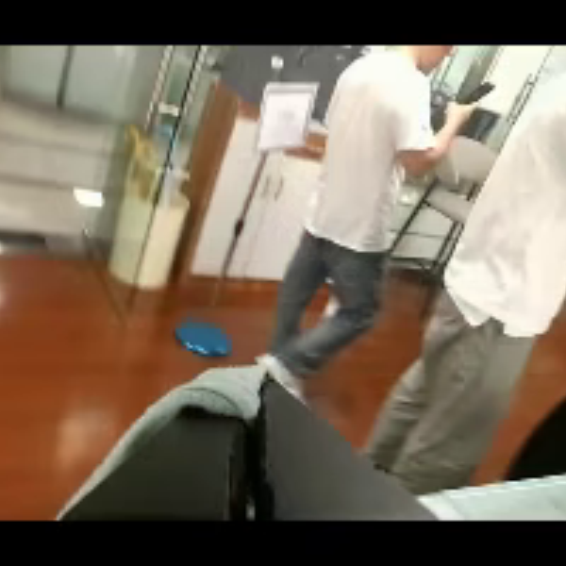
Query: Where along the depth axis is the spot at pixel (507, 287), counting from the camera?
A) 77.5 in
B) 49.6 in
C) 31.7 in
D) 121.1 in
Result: B
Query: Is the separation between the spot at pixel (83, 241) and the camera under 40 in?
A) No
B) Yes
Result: A
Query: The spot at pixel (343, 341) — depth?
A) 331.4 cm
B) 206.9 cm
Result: B
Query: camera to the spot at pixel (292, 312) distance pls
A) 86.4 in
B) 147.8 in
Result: A
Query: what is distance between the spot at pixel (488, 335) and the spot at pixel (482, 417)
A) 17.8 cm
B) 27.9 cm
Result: A
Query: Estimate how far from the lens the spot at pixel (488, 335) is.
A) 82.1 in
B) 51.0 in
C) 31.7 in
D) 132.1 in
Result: B
